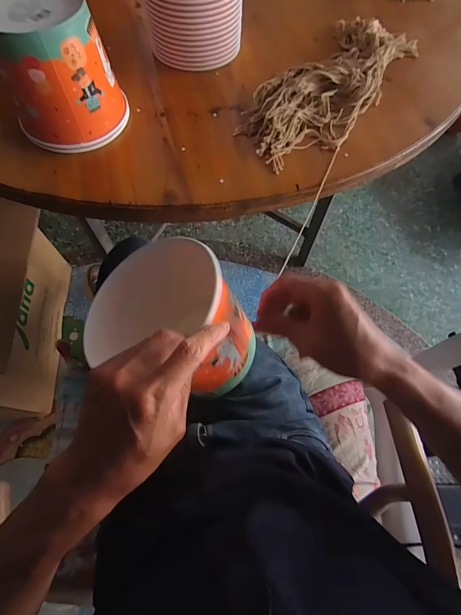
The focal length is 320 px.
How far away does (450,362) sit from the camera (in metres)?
0.65

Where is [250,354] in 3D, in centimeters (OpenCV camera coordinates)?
(2.4, 5.7, 38.3)

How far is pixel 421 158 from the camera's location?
57.67 inches

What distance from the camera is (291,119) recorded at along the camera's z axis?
486 millimetres

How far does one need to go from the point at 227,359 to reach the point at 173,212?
233 millimetres

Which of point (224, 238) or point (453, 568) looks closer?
point (453, 568)

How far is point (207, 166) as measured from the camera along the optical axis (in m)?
0.47

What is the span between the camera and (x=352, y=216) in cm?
137.8

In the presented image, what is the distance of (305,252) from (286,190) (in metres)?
0.81

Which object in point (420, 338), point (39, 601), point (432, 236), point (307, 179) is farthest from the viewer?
point (432, 236)

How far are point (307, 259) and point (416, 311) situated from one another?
0.46 metres

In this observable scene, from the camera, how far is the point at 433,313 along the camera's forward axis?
122.4cm

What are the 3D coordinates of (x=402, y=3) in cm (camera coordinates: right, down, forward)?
(35.4, -62.3, 64.9)

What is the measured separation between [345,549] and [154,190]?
1.524 ft

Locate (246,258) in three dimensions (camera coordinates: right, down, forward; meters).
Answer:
(0.067, -0.202, 1.302)

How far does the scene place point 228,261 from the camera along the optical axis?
4.224 ft

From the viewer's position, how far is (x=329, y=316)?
281 mm

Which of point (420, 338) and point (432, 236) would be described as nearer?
point (420, 338)

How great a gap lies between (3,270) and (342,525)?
668 millimetres

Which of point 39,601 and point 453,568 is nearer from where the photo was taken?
point 39,601

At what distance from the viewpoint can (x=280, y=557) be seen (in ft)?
0.78

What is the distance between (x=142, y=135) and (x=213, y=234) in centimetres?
83.2

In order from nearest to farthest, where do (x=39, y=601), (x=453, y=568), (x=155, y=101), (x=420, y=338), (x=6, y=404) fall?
(x=39, y=601), (x=453, y=568), (x=155, y=101), (x=6, y=404), (x=420, y=338)
